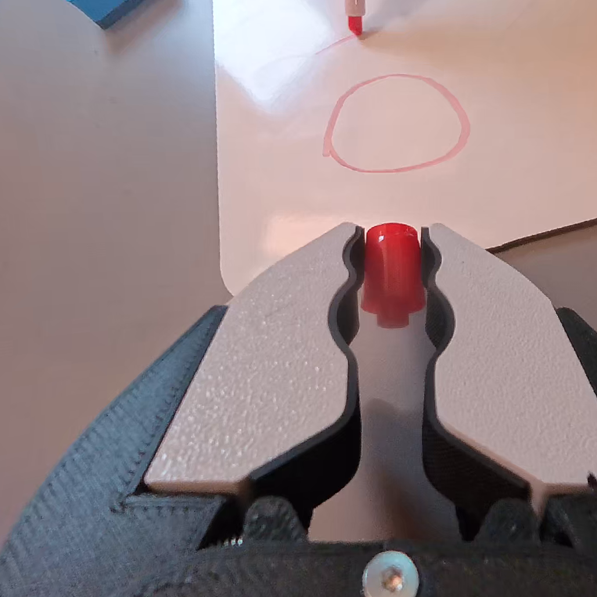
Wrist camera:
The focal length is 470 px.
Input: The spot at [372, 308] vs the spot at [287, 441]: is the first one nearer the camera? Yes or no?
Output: no
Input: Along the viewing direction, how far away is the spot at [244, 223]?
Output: approximately 199mm
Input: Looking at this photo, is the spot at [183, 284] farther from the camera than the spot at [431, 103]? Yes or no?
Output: yes
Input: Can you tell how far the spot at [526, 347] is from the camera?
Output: approximately 79mm
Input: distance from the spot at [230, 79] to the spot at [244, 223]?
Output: approximately 76mm
